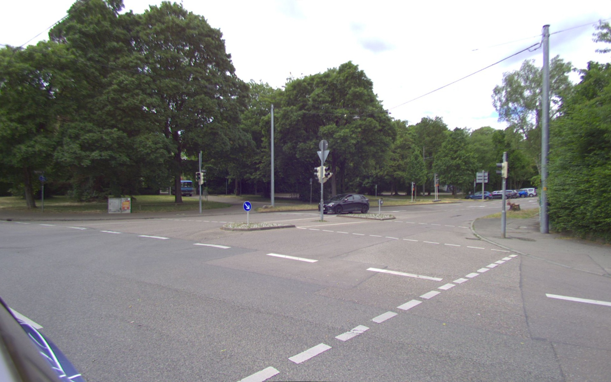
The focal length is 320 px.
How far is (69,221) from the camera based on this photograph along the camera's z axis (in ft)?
61.6

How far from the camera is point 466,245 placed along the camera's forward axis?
34.6 feet

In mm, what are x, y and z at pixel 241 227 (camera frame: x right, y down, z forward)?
(-2458, 1489, 13064)

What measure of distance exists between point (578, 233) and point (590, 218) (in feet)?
4.17

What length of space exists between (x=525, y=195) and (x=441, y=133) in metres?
18.1

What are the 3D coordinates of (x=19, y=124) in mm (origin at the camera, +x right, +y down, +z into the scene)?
(-18999, -4270, 21458)

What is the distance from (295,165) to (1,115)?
2797 centimetres

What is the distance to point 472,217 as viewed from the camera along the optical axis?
72.4 feet

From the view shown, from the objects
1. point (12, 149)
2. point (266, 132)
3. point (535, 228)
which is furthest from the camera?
point (266, 132)

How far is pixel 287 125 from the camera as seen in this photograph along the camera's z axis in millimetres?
29380

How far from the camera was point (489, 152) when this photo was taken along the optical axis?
63806 millimetres

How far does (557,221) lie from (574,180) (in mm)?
3354

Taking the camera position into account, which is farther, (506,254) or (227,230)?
(227,230)

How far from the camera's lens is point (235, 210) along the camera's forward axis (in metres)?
27.3

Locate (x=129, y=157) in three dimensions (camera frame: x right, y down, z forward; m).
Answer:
(-12.08, -2.22, 22.37)

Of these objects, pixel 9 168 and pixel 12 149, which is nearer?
pixel 12 149

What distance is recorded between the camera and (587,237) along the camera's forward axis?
1193 cm

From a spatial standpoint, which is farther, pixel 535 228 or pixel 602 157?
pixel 535 228

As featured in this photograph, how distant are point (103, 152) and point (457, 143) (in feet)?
161

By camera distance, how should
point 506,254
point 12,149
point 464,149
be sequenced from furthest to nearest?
1. point 464,149
2. point 12,149
3. point 506,254

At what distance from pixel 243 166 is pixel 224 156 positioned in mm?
16303

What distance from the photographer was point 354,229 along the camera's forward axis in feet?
45.8

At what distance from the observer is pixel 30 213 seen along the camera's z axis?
2291 cm
